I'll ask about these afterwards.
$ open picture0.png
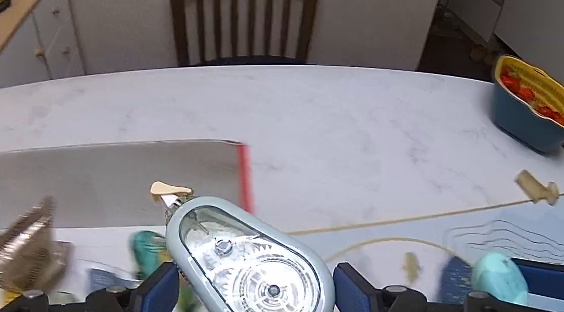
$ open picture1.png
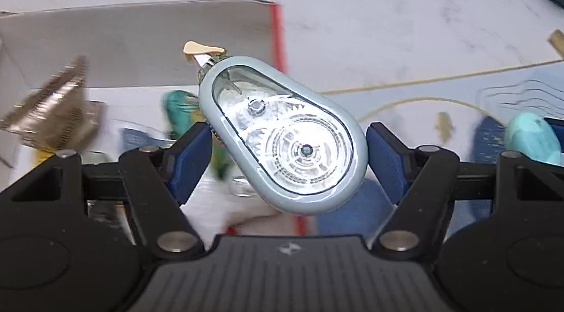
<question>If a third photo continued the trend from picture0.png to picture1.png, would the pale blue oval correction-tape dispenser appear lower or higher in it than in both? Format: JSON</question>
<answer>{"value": "higher"}</answer>
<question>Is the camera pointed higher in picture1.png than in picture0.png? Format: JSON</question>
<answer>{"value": "no"}</answer>
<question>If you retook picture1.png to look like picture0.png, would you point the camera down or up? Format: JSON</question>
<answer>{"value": "up"}</answer>
